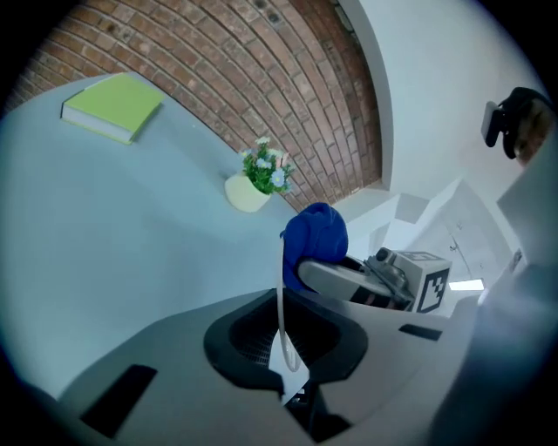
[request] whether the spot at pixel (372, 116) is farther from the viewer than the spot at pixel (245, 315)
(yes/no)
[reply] yes
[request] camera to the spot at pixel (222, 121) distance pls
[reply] approx. 41.0 centimetres
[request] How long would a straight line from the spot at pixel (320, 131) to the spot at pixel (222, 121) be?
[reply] approx. 42.4 centimetres
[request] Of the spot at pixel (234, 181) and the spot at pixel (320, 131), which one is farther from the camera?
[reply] the spot at pixel (320, 131)
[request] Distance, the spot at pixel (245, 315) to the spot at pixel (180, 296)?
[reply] approx. 13.5 centimetres
